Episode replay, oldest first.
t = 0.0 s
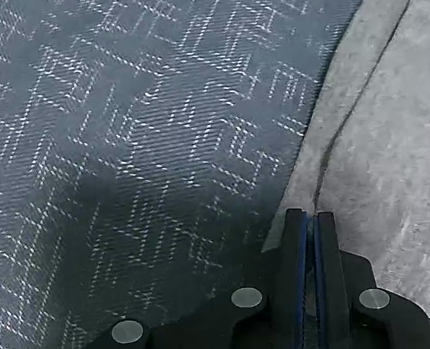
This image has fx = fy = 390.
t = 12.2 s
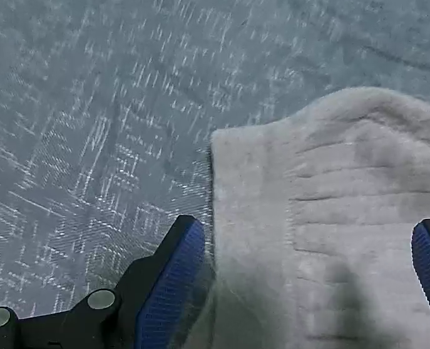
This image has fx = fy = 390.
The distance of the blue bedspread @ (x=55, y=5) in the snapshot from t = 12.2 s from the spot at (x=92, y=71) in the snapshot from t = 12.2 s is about 2.7 inches.
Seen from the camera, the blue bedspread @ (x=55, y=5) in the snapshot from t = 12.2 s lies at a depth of 9.7 inches.
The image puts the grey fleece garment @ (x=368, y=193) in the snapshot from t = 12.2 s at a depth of 7.6 inches.
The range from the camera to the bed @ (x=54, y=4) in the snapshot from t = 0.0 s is 5.4 inches.
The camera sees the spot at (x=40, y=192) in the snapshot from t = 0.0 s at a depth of 4.9 inches.
